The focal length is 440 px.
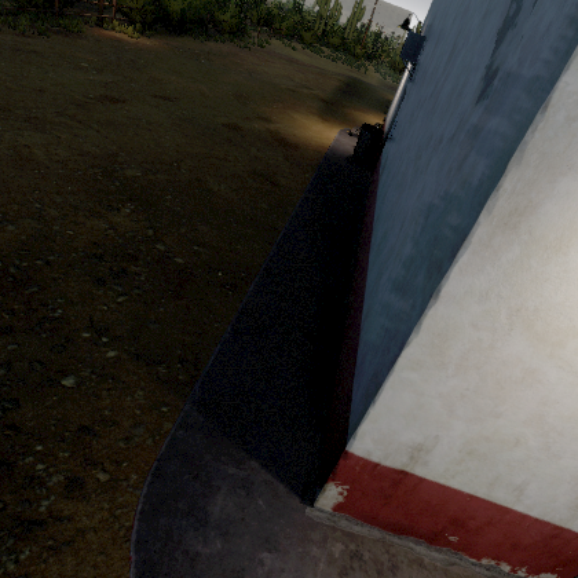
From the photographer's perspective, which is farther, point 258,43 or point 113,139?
point 258,43

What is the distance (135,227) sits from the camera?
20.4 feet

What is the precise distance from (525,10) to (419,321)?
2060 mm

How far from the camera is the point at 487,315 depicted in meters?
2.38

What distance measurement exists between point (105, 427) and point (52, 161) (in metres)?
5.00

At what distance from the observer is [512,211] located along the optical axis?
2.06 metres

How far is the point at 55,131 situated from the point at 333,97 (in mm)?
13612

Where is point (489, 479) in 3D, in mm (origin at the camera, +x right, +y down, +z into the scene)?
(1423, 1343, 3037)

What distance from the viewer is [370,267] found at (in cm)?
523

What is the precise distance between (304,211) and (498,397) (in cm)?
609

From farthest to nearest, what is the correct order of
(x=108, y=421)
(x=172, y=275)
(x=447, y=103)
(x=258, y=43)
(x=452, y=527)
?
(x=258, y=43)
(x=172, y=275)
(x=447, y=103)
(x=108, y=421)
(x=452, y=527)

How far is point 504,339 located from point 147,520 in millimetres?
2707

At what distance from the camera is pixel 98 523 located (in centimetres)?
314

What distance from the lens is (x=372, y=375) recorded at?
10.5 ft

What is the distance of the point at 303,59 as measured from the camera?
2831 cm

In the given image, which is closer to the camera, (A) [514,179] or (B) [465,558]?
(A) [514,179]

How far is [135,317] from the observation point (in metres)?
4.85

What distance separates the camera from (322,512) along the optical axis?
3.60 meters

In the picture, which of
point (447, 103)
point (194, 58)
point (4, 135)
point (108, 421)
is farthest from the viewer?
point (194, 58)

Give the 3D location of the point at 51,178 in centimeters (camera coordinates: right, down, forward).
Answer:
(-341, -162, 665)

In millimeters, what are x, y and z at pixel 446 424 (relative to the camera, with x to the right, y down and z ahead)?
(1049, 892, 2853)

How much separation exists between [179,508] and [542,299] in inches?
113

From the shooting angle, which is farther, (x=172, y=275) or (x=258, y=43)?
(x=258, y=43)
